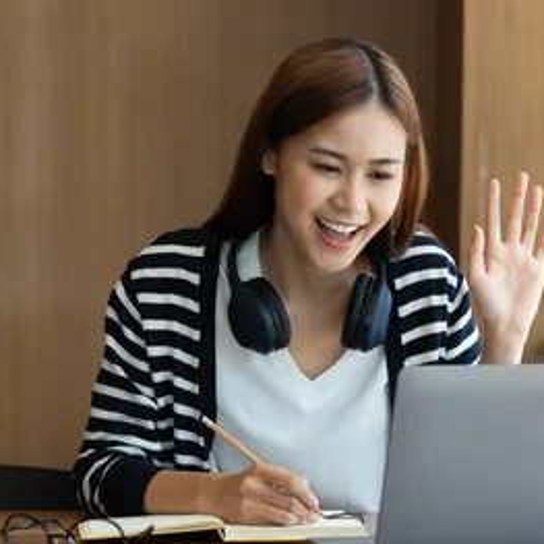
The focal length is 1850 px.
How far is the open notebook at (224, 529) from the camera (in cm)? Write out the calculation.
Endpoints: (76, 531), (365, 526)
True size ≈ 33.6 cm
Apparent size = √((365 − 76)² + (531 − 526)²) = 289 px
Depth = focal length × true size / apparent size = 1850 × 33.6 / 289 = 215.1 cm
